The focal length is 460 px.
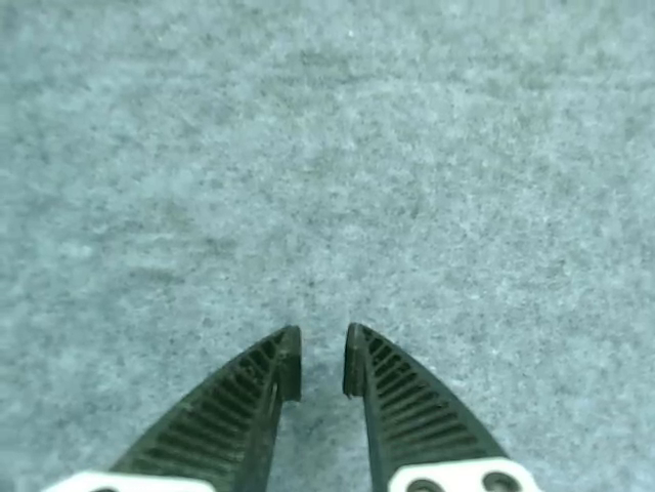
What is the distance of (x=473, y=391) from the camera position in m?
0.17

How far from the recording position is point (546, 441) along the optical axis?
0.17 metres

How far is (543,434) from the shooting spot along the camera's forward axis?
171 millimetres

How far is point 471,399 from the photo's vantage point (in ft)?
0.56

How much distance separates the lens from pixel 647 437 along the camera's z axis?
175 mm

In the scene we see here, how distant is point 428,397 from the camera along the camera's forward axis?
95 millimetres

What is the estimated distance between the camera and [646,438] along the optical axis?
17.4 centimetres

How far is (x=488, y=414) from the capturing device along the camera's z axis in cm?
17.0
